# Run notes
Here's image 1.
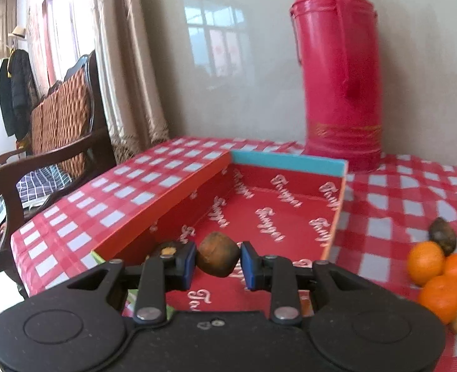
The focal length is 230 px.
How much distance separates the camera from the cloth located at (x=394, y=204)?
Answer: 25.4 cm
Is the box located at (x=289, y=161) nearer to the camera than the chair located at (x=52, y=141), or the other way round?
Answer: the box
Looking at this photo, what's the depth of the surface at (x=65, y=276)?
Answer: 21.0 cm
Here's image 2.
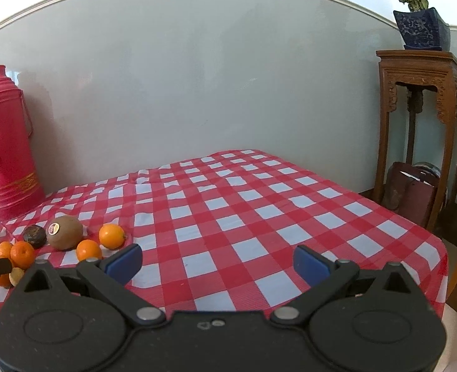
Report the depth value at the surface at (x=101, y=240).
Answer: 24.6 cm
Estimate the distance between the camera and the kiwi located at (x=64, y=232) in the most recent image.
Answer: 24.2 cm
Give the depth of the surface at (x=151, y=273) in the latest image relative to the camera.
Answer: 21.5 cm
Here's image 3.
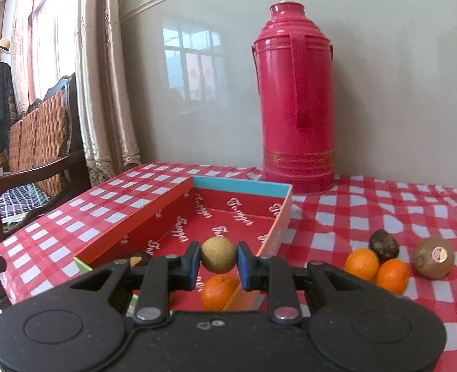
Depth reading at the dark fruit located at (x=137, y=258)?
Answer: 22.4 cm
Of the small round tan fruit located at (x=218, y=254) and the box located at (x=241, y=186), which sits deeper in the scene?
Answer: the box
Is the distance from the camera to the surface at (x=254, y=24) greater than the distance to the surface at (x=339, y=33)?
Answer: yep
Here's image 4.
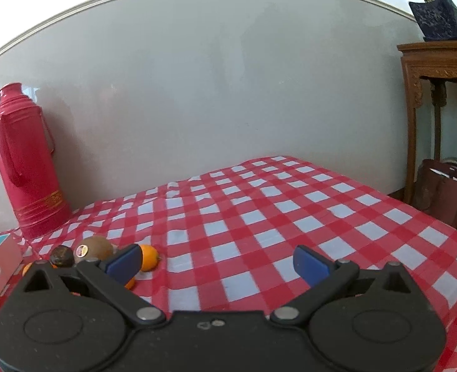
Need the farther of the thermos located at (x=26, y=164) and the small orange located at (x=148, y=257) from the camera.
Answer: the thermos
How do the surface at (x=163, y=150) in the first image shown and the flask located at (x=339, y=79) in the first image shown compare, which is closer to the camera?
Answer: the flask located at (x=339, y=79) in the first image shown
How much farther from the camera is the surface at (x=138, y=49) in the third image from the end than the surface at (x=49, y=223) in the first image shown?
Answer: 16.0 cm
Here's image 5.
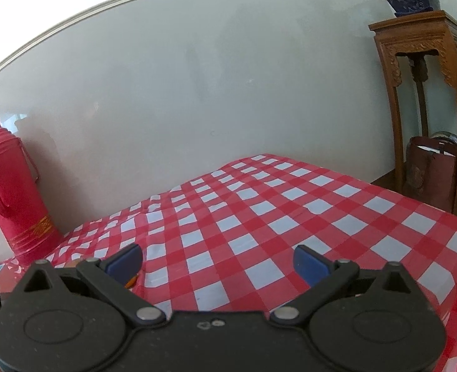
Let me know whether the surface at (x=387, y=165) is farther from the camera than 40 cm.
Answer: yep
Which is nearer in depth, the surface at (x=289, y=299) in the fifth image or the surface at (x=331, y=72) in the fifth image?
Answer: the surface at (x=289, y=299) in the fifth image
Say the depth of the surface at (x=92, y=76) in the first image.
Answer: 66.8 cm
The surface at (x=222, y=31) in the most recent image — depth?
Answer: 52.4 cm
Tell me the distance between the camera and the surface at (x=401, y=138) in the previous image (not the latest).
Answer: 74.5 cm
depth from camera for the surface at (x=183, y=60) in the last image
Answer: 51.9 cm
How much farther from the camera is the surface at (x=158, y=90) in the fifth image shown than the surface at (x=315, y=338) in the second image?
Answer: 47.6 cm
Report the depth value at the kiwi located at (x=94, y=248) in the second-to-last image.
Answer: 25.0 cm
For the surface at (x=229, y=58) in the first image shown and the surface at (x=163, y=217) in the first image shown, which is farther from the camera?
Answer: the surface at (x=229, y=58) in the first image shown
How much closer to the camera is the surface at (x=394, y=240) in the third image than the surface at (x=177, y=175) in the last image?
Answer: 35.9 cm
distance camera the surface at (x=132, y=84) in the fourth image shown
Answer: 49.5 cm
